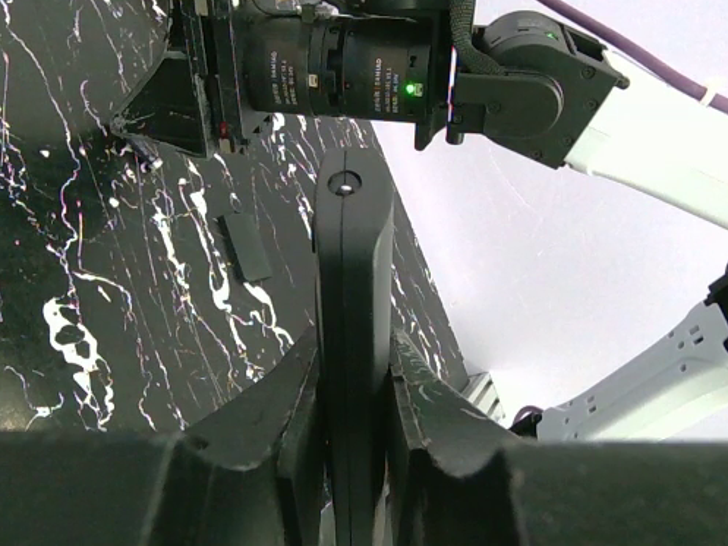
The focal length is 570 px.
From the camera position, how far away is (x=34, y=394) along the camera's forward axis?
0.913 ft

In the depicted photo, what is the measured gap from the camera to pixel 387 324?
10.0cm

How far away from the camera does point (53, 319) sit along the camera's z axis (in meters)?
0.30

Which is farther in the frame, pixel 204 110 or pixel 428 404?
pixel 204 110

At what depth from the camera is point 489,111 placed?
0.29m

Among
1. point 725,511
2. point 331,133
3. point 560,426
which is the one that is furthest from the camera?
point 331,133

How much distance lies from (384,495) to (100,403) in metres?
0.23

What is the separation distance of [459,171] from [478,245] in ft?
0.37

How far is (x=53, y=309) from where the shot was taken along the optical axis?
302 millimetres

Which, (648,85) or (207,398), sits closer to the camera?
(648,85)

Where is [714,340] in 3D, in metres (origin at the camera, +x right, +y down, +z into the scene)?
(0.247, 0.047, 0.400)

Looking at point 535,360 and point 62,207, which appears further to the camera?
point 535,360

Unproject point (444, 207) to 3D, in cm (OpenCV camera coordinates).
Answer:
(12.1, -9.9, 86.1)

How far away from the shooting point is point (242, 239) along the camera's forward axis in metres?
0.46

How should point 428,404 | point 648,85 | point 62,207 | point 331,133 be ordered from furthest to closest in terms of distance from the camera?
point 331,133 > point 62,207 > point 648,85 > point 428,404

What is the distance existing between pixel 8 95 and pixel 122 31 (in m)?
0.13

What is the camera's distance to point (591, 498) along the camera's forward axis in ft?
0.10

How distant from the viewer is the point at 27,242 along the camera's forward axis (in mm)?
302

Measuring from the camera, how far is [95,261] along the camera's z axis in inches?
13.21

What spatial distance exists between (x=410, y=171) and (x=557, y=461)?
0.86 metres

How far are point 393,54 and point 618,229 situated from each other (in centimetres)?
57.8

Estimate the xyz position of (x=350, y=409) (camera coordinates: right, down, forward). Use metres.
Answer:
(-0.002, 0.025, 0.104)

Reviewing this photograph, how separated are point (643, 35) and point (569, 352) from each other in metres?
0.44
